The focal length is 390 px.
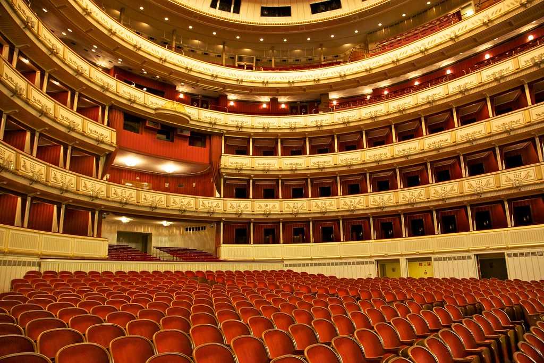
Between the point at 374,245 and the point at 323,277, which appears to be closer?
the point at 323,277

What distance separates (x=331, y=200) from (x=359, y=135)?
3796mm

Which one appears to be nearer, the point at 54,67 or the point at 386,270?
the point at 54,67

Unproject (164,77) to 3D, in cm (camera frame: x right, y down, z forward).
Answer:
(-466, -454, 1705)

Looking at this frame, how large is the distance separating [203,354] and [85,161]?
12.7 meters

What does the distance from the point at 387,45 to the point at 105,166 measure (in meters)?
14.0

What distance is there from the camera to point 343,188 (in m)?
18.3

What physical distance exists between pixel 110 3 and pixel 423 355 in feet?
60.7

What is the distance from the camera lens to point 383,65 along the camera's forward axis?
17.2 metres

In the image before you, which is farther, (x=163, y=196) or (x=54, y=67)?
(x=163, y=196)

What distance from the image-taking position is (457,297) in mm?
6820

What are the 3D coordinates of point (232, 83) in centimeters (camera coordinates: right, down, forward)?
(-184, -456, 1817)

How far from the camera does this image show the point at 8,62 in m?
9.19

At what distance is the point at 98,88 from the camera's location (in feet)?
45.1

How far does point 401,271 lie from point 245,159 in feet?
26.2

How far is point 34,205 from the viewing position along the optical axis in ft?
38.9

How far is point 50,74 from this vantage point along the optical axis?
12391 mm

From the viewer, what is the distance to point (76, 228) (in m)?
13.2

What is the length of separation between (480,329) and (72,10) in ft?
46.5

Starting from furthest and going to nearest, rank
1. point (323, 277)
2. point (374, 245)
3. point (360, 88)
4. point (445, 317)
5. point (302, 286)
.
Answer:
point (360, 88), point (374, 245), point (323, 277), point (302, 286), point (445, 317)

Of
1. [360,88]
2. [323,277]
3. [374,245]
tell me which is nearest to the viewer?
[323,277]

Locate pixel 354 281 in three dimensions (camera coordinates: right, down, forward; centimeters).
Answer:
(213, 259, 1011)

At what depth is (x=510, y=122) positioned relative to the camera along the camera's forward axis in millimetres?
13336
